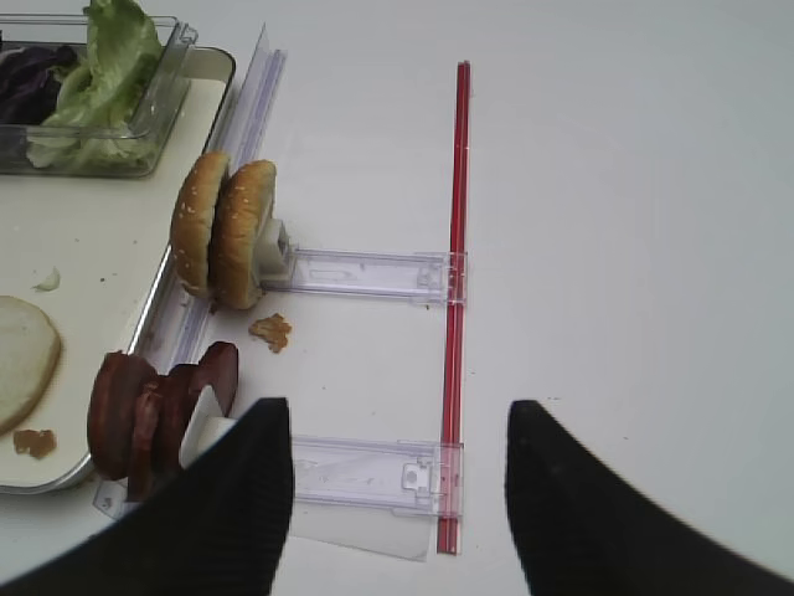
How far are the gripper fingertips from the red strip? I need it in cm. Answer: That's about 24.9cm.
